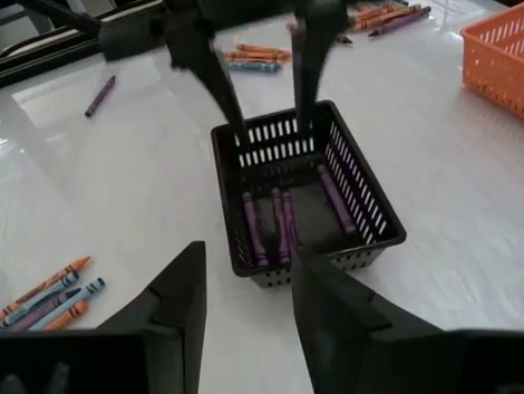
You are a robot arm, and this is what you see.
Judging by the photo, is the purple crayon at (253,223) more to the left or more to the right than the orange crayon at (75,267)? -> right
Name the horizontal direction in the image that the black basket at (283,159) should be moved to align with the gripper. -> left
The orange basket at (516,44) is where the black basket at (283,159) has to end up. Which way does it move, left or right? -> right
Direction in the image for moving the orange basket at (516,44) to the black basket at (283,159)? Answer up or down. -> down
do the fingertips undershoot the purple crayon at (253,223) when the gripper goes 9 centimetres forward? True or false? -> true
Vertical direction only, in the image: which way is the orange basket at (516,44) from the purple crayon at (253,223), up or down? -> up
